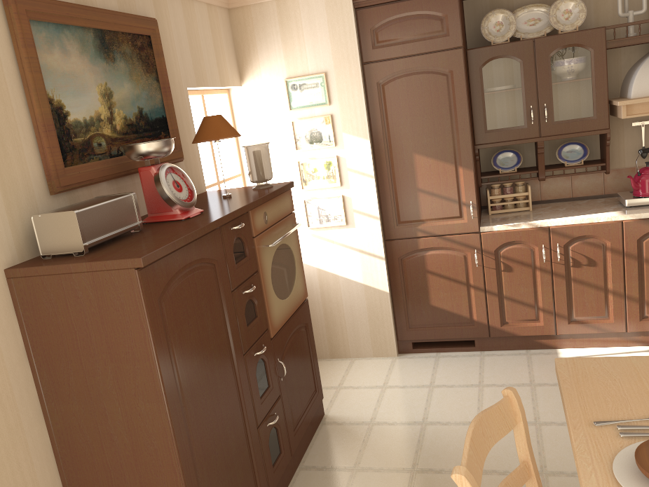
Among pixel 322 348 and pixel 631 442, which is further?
pixel 322 348

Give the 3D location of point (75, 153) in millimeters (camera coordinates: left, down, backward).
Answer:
(938, -337, -2337)

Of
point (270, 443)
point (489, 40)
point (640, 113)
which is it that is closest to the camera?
point (270, 443)

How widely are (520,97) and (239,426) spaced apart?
270 centimetres

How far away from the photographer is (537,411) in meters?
3.24

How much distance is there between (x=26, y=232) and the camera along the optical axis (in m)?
2.09

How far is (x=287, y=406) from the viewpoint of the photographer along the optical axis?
9.73 ft

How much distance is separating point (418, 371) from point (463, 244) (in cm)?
85

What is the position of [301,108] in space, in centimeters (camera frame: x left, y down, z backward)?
(15, -85, -393)

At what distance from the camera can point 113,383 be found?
6.50 feet

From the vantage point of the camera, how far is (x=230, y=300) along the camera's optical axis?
2452mm

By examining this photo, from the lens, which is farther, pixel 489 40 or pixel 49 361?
pixel 489 40

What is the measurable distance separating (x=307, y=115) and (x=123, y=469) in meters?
2.51

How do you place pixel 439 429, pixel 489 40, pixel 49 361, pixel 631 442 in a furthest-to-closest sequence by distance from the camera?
pixel 489 40, pixel 439 429, pixel 49 361, pixel 631 442

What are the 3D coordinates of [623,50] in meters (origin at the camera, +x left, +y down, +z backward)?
(-1.89, -1.23, -3.97)

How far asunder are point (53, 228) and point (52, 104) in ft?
1.68

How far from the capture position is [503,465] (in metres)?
2.83

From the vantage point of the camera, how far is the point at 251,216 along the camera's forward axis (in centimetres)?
272

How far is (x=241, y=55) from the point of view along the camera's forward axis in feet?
13.0

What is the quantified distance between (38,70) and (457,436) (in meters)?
2.48

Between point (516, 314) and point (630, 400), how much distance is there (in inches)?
87.4

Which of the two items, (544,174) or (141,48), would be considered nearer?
(141,48)

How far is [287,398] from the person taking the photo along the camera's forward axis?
2973 millimetres
